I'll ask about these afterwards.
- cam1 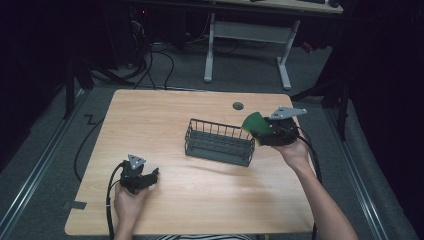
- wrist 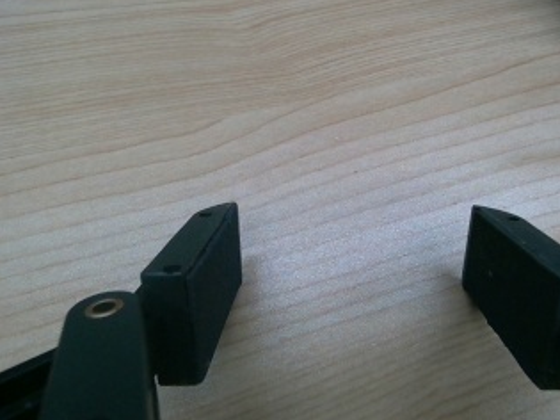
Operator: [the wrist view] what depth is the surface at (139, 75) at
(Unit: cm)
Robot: 15.5
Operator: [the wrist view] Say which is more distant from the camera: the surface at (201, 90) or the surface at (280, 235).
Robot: surface at (201, 90)
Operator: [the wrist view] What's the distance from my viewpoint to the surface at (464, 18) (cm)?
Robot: 16.0
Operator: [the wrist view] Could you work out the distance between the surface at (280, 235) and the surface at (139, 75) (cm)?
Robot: 8.9
